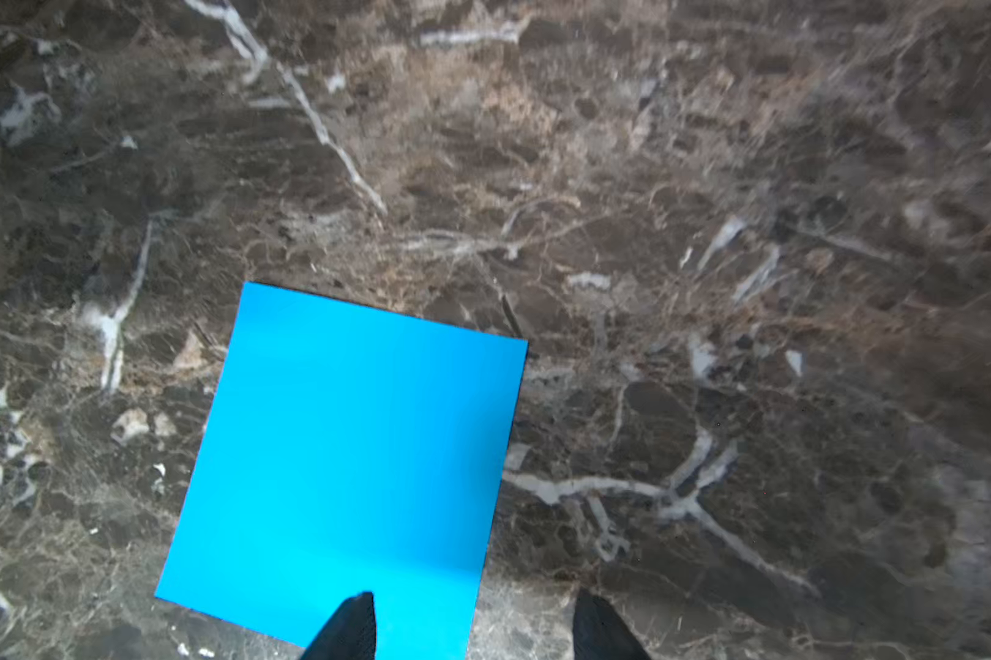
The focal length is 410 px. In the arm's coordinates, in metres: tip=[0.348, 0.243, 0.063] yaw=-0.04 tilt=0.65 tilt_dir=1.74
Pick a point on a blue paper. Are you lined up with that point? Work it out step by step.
Blue paper: pixel (341, 500)
Going straight down, the gripper lands at: (494, 555)
Offset right in the picture: about -0.059 m
Offset up in the picture: about 0.017 m
Picture right, in the arm's axes = (cos(yaw), sin(yaw)) = (cos(-0.04), sin(-0.04)) = (0.999, -0.040)
Picture up, in the arm's axes = (-sin(yaw), cos(yaw)) = (0.040, 0.999)
Move = offset right * picture right + offset up * picture up = -0.059 * (0.999, -0.040) + 0.017 * (0.040, 0.999) = (-0.058, 0.019) m
New position = tip + move = (0.348, 0.243) + (-0.058, 0.019) = (0.290, 0.262) m
Length of the move = sqrt((-0.058)^2 + 0.019^2) = 0.061 m
Lined up (within 0.02 m)? 0.061 >= 0.02, so no
